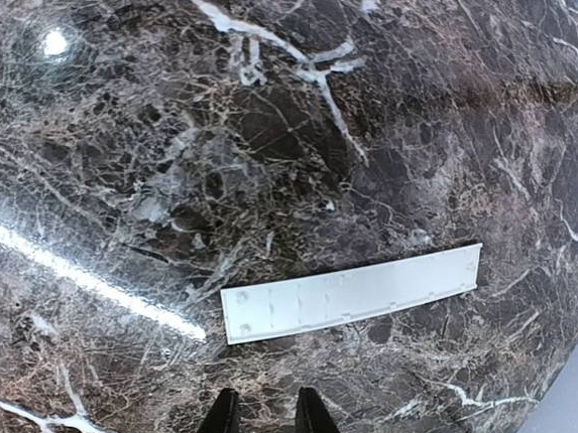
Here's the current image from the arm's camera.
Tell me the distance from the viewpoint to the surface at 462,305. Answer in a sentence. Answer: Relative to the camera, the surface at 462,305 sits at a depth of 194 millimeters.
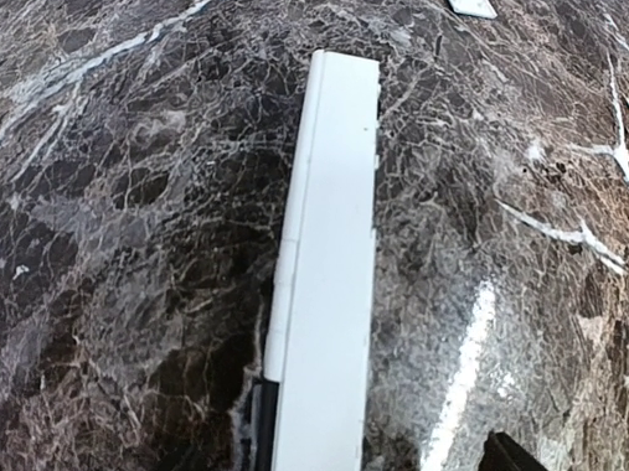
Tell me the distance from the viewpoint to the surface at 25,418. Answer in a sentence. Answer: Relative to the camera, the surface at 25,418 sits at a depth of 96 millimeters.
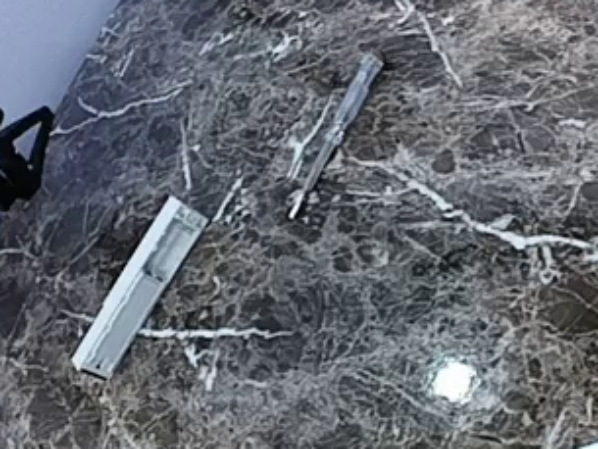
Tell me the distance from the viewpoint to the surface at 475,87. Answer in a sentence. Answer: Relative to the camera, the surface at 475,87 sits at a depth of 401 millimeters.
